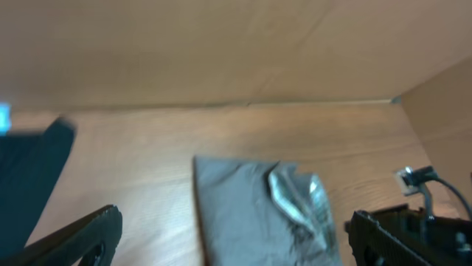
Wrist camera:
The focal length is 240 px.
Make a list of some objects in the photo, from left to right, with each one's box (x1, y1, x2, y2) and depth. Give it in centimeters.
- dark green object: [0, 119, 74, 259]; 39.0 cm
- gray folded cloth: [194, 157, 341, 266]; 47.3 cm

